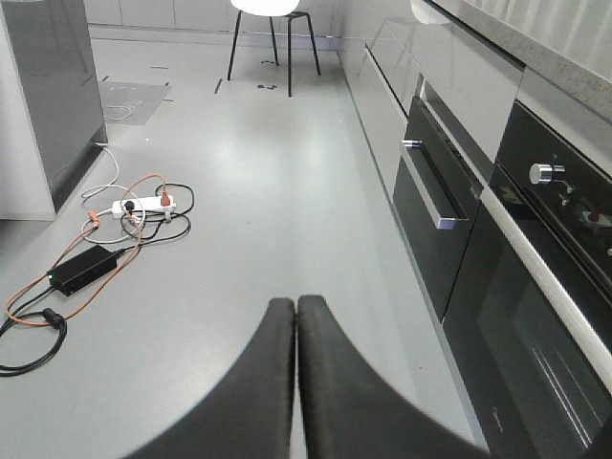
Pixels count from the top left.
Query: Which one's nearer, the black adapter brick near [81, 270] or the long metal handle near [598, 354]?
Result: The long metal handle
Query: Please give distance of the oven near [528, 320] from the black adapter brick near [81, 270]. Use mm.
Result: 1175 millimetres
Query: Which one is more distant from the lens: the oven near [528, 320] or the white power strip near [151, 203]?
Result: The white power strip
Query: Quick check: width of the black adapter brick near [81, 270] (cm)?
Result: 9.5 centimetres
